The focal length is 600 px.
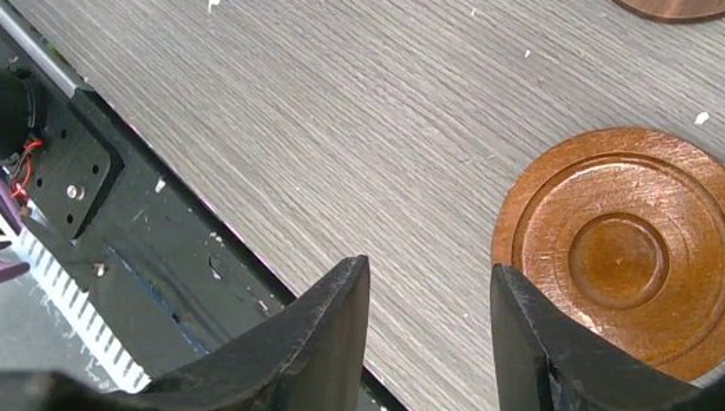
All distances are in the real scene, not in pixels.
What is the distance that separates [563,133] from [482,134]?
3.9 centimetres

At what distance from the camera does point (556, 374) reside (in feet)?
0.25

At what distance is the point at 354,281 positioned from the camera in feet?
0.41

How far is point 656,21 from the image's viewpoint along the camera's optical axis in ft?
0.78

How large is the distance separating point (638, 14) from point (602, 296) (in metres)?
0.12

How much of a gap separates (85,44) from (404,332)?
0.977ft

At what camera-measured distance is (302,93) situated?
0.33 meters

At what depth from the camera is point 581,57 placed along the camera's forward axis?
0.25 metres

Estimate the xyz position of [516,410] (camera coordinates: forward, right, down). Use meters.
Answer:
(0.096, 0.026, 0.034)

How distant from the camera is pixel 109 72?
413mm

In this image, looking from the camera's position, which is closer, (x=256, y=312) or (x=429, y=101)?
(x=429, y=101)

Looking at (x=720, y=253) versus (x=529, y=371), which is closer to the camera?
(x=529, y=371)

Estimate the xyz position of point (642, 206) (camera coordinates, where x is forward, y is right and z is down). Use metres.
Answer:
(0.230, 0.114, 0.001)

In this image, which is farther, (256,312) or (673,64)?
(256,312)

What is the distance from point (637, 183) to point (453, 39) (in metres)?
0.11

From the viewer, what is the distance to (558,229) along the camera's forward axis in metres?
0.25

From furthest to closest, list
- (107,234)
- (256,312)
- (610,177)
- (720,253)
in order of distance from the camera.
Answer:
(107,234)
(256,312)
(610,177)
(720,253)

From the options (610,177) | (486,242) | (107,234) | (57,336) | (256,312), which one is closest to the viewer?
(610,177)

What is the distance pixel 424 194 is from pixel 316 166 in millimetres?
66

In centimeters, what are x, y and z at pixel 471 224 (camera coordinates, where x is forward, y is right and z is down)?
(28.0, 5.2, 0.9)

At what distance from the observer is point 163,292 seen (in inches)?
15.04

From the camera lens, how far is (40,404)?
0.04 meters

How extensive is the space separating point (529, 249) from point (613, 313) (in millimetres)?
44
